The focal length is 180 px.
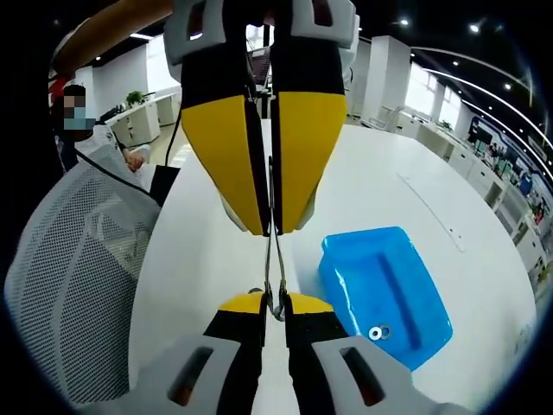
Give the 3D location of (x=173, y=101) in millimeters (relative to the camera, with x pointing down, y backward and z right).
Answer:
(-2502, -3104, -2389)

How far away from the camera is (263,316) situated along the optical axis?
0.080m

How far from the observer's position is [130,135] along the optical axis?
252.3cm

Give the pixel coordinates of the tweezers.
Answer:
(275, 251)

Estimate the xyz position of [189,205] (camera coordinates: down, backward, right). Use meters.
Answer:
(-0.011, -0.292, -0.154)

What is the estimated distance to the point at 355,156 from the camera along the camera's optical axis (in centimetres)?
48.9

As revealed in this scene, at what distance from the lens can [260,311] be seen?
0.268 ft

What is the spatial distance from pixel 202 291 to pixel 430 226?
0.423 metres

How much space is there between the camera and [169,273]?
19.5 centimetres

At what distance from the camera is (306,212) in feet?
0.200

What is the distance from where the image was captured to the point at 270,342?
0.488 feet

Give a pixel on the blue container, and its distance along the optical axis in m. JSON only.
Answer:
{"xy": [397, 260], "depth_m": 0.201}

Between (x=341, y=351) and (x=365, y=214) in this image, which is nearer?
(x=341, y=351)

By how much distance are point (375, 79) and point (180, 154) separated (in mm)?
4155

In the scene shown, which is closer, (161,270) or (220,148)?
(220,148)

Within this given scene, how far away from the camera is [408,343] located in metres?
0.131

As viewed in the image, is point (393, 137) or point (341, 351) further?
point (393, 137)

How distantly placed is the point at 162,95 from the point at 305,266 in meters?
5.153

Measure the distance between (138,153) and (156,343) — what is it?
3.678 feet
